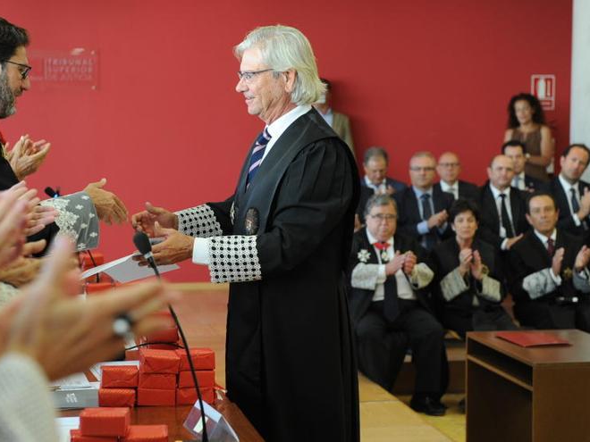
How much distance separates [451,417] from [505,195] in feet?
7.61

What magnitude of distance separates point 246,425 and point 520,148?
5778 millimetres

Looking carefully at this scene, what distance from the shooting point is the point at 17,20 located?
306 inches

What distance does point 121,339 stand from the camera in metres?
1.02

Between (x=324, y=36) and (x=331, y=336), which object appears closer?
(x=331, y=336)

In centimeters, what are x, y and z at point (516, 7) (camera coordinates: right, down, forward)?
(206, -199, 864)

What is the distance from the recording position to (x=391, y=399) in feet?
14.1

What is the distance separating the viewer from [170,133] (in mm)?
8152

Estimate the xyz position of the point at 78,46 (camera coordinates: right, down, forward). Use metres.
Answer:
(-1.88, -1.51, 7.91)

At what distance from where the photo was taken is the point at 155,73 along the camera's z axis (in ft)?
26.5

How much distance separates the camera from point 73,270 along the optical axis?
4.71 feet

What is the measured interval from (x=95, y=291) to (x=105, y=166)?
5495 mm

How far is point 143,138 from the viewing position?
26.6 feet

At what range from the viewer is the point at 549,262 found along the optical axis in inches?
237

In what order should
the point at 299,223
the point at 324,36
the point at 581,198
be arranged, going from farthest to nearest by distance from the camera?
the point at 324,36, the point at 581,198, the point at 299,223

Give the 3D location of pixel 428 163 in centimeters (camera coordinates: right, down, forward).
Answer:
(102, -44, 702)

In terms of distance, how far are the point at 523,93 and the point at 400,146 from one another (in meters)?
1.20

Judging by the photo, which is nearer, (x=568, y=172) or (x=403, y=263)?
(x=403, y=263)

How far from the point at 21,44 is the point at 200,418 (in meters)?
1.29

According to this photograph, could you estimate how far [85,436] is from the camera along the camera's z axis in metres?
1.80

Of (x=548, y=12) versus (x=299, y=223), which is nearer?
(x=299, y=223)

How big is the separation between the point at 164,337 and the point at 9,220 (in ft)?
4.81

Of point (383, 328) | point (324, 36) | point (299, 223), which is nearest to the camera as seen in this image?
point (299, 223)
